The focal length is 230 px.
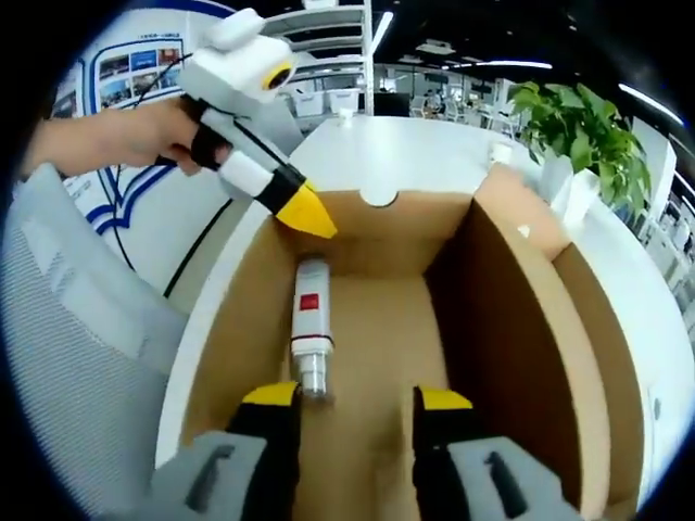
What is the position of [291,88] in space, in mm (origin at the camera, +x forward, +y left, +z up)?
(2283, 920, 2682)

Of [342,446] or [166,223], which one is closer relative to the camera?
[342,446]

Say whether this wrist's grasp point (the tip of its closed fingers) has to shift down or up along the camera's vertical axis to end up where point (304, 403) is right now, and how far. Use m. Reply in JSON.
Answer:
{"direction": "down", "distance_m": 0.032}

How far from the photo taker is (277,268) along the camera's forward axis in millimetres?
163

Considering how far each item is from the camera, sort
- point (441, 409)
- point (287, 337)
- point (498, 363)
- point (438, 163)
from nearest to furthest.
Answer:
1. point (441, 409)
2. point (498, 363)
3. point (287, 337)
4. point (438, 163)

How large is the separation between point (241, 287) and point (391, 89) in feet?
21.110

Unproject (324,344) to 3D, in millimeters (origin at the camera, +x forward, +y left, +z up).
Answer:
(147, 22, -43)

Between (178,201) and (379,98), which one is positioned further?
(379,98)

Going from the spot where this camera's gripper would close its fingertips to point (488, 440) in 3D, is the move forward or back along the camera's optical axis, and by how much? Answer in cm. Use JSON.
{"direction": "back", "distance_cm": 7.6}

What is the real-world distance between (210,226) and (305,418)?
2108 mm

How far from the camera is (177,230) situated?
132.1 centimetres

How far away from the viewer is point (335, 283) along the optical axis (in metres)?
0.216

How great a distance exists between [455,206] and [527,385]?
0.140 m

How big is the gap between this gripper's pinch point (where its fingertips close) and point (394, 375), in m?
0.034

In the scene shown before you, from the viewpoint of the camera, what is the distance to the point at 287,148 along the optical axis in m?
1.027

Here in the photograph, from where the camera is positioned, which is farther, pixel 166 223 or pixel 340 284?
pixel 166 223

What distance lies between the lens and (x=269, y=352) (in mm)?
146

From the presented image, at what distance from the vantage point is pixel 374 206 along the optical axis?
0.566ft

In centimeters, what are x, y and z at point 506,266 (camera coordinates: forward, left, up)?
(11.7, -9.0, 0.8)

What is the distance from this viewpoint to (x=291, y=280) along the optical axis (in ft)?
0.616

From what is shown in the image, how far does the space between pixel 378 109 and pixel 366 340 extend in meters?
2.543

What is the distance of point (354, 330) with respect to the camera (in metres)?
0.182

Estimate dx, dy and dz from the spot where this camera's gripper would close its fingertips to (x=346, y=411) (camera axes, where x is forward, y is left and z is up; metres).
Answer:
(0.010, 0.018, -0.035)

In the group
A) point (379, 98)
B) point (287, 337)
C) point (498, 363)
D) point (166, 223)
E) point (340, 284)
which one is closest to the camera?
point (498, 363)

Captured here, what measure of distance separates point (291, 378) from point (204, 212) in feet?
6.691

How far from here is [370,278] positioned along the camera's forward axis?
0.219m

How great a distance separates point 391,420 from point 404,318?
0.277 feet
